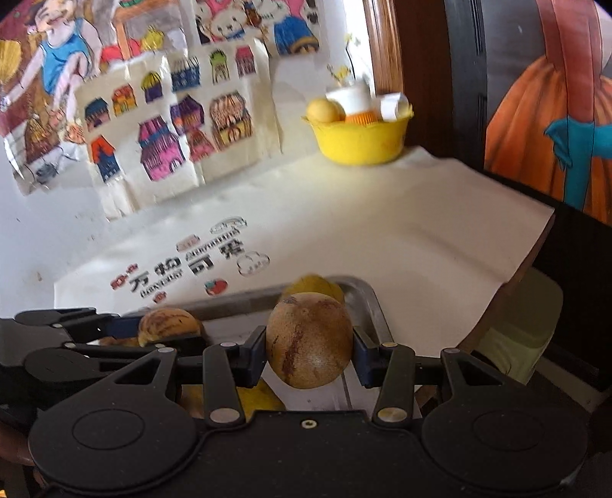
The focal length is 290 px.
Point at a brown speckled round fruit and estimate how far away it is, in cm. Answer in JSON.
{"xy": [309, 338], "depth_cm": 11.3}
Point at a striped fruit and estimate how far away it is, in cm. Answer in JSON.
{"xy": [168, 324], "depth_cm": 19.6}
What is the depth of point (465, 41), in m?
0.457
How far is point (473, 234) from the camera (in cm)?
32.3
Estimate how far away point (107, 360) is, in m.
0.122
